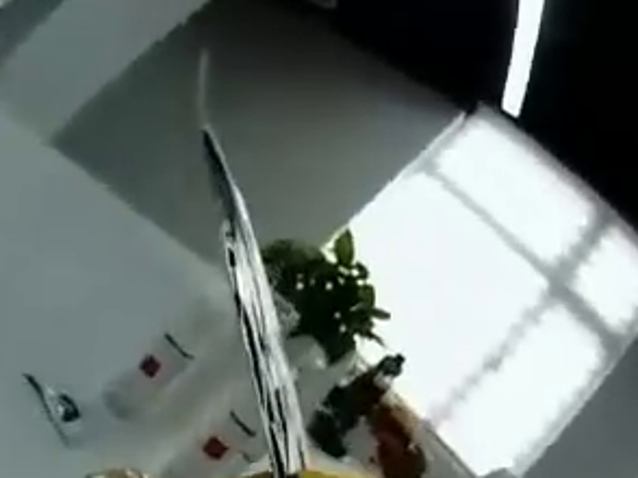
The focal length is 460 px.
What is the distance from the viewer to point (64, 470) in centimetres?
21.8

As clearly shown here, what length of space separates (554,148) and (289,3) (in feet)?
7.327

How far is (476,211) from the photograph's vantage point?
98.06 inches

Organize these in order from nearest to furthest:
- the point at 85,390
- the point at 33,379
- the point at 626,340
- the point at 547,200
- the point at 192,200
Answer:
the point at 33,379 → the point at 85,390 → the point at 626,340 → the point at 547,200 → the point at 192,200

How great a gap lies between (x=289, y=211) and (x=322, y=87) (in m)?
0.905

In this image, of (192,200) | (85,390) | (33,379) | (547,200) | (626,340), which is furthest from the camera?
(192,200)

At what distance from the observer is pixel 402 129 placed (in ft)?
8.970

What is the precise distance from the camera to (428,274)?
95.27 inches

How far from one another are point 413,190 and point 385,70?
2.943 feet

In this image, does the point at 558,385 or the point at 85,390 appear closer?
the point at 85,390

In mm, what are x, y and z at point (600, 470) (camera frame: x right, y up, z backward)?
(1496, -1152, -1840)

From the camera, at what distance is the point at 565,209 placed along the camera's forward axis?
2.407m

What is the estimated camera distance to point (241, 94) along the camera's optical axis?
303.5cm

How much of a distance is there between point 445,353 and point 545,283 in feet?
2.232

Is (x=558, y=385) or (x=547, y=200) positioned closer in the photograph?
(x=558, y=385)

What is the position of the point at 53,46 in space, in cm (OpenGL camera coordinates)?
(-152.5, 116.2, -221.0)

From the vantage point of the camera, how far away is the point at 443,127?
269.8 centimetres

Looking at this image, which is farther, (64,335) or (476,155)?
(476,155)

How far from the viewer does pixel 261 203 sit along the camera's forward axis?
271.8cm

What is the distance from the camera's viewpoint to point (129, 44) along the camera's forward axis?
2.593m

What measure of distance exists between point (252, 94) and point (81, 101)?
115.6 cm

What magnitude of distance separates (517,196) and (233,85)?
201.2cm

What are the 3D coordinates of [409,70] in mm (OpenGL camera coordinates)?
(612, 1114, -2881)
